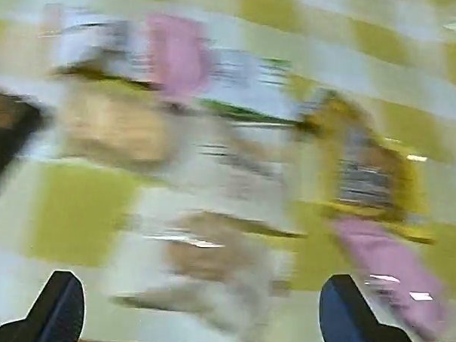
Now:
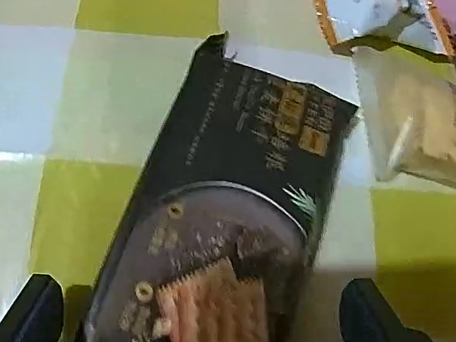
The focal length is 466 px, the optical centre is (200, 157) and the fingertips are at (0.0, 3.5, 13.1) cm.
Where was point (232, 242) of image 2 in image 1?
out of view
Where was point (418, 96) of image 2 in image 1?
[94, 104]
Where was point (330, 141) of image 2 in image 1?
[14, 127]
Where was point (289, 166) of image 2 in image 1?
out of view
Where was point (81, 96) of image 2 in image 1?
out of view
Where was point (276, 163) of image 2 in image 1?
out of view
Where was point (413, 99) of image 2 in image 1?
[87, 106]
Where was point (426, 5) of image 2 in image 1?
[147, 51]
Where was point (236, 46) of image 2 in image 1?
out of view
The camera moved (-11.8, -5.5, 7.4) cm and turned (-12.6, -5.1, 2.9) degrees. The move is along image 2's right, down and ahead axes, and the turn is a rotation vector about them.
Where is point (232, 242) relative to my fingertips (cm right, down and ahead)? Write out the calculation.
Same point in image 1: out of view, so can't triangulate
Depth by eye ≈ 12.4 cm
Right of the camera = (x − centre x) × depth / focal length = (232 − 200) × 12.4 / 466 = 0.9 cm
Down from the camera = (y − centre y) × depth / focal length = (242 − 157) × 12.4 / 466 = 2.3 cm
Offset = (right, down, depth) − fingertips = (0.9, 2.3, 12.4) − (0.0, 3.5, 13.1) = (0.9, -1.2, -0.7) cm
Between the fingers? maybe
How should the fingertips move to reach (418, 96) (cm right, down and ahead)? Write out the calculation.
Same point in image 1: (94, 104)
Lens distortion: too large to triangulate
Depth by eye ≈ 15.5 cm
Right of the camera ≈ 7.9 cm
Down from the camera ≈ -2.2 cm
Offset = (right, down, depth) − fingertips = (7.9, -2.2, 15.5) − (0.0, 3.5, 13.1) = (7.9, -5.7, 2.4) cm
Between the fingers? no
